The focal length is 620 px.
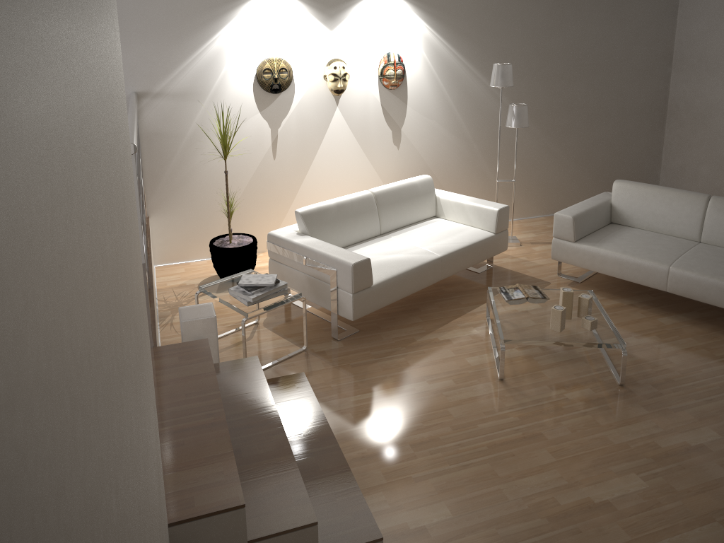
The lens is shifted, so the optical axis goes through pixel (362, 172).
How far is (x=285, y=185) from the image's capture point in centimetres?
556

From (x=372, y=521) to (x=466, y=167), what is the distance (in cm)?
413

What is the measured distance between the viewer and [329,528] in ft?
7.76

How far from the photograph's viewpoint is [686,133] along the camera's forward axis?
21.7 feet

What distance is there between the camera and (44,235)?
0.28 m

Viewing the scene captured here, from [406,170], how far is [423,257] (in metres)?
1.62

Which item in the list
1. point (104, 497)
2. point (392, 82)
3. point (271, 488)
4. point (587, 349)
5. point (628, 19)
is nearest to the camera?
point (104, 497)

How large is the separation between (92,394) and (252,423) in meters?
2.57

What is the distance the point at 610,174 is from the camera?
22.2 ft

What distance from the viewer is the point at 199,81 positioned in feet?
16.8

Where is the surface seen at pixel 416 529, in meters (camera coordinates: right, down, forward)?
(0.23, 1.47, 2.55)

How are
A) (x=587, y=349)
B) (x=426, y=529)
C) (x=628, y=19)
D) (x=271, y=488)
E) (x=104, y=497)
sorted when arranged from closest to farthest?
(x=104, y=497)
(x=271, y=488)
(x=426, y=529)
(x=587, y=349)
(x=628, y=19)

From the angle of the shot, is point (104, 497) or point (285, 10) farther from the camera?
point (285, 10)

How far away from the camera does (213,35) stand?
200 inches

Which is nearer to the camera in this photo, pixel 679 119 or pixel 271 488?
pixel 271 488

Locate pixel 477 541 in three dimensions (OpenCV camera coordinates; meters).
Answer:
(0.46, 1.48, 2.49)

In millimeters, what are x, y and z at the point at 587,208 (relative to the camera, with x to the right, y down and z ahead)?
(1781, 289, 4897)

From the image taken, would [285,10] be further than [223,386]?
Yes

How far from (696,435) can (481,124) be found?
3.52 meters

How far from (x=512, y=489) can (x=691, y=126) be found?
5.10 metres

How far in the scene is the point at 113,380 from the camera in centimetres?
55

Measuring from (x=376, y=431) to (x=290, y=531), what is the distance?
103cm

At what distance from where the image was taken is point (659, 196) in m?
4.87
